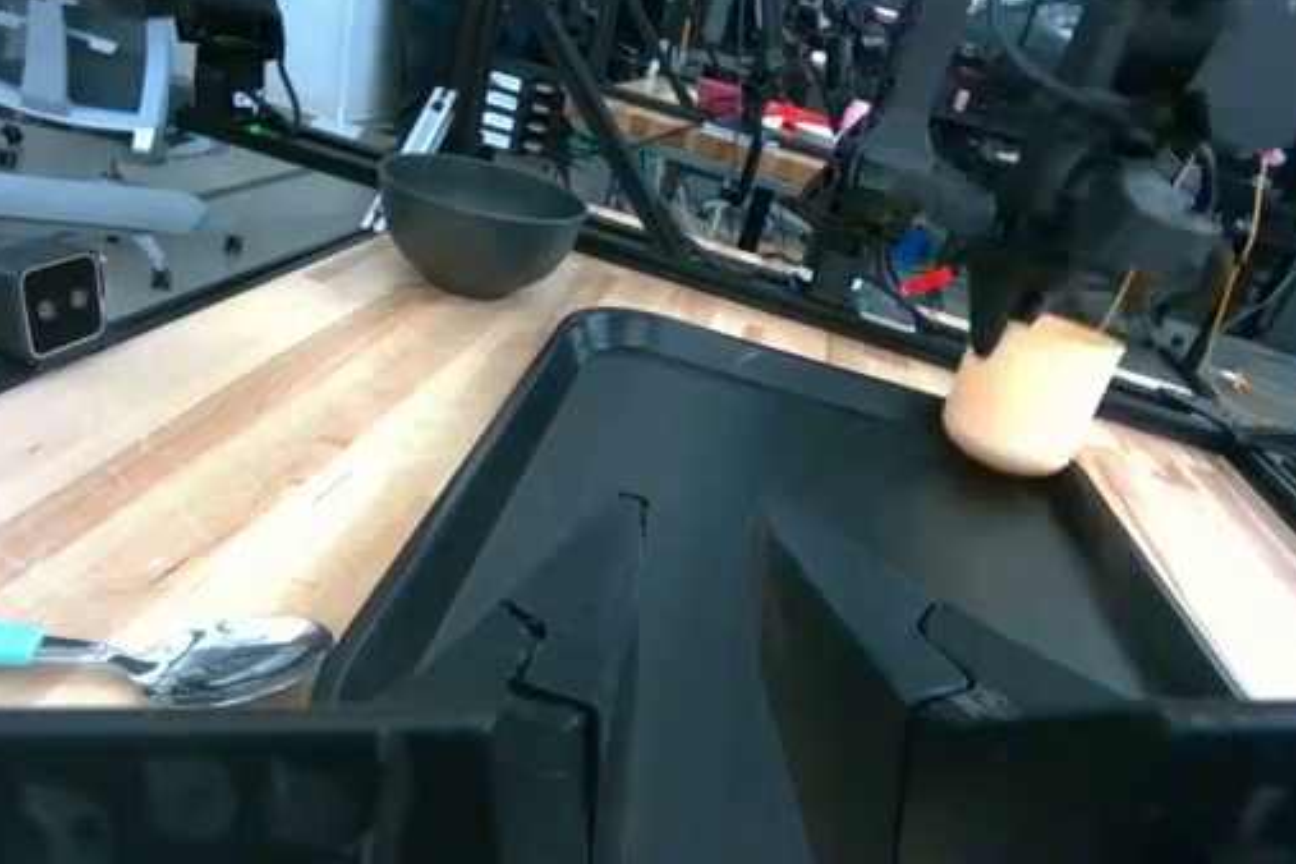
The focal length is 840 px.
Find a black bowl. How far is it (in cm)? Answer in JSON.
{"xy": [481, 221], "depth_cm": 54.6}
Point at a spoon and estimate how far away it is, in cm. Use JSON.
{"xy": [244, 658], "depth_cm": 25.6}
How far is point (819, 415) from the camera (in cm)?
56.9
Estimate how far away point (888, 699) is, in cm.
6.7
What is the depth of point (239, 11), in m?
0.758
